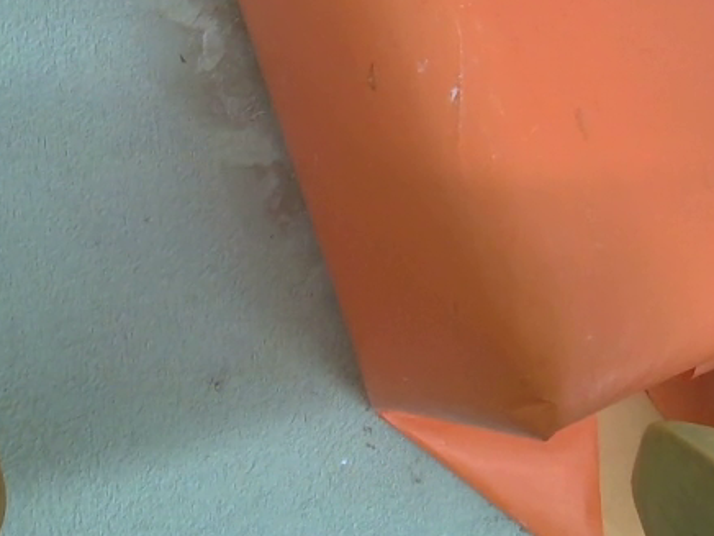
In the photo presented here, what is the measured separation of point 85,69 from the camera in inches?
5.81

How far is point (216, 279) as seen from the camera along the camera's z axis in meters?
0.155

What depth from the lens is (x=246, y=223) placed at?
16.0 cm

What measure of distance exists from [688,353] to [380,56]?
0.244ft

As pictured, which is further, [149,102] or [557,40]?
[149,102]

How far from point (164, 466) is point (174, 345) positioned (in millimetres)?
27

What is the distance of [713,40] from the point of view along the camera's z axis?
0.131 metres

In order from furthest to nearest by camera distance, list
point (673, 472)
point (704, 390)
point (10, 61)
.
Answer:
point (704, 390) > point (10, 61) > point (673, 472)

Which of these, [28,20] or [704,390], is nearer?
[28,20]

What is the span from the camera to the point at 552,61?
0.113 m

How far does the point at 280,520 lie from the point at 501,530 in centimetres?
6.4

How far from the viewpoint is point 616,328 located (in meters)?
0.110

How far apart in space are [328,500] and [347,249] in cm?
6.3

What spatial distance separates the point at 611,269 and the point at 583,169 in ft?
0.057

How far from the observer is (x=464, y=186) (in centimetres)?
10.5

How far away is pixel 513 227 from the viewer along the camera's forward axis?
0.105m

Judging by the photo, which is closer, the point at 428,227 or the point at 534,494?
the point at 428,227

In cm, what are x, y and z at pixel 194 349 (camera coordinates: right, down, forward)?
(-3.9, 1.9, 15.1)

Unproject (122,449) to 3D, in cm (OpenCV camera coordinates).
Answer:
(-5.2, 4.0, 14.1)

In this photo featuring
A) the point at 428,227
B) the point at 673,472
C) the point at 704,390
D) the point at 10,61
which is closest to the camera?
the point at 673,472

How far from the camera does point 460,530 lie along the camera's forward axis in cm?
17.5

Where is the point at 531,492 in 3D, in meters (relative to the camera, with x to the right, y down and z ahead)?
(0.046, 0.060, 0.178)

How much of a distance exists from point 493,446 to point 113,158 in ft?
0.399
